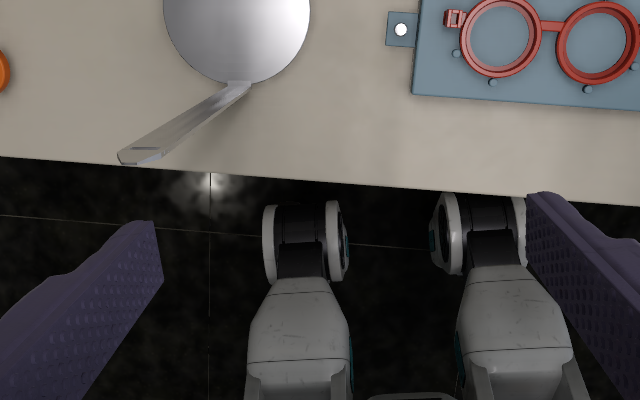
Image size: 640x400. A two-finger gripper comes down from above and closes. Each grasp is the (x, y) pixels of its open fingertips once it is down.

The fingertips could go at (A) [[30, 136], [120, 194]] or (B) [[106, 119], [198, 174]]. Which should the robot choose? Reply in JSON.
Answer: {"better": "B", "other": "misses"}

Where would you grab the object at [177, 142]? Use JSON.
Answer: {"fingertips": [[152, 114], [156, 172]]}

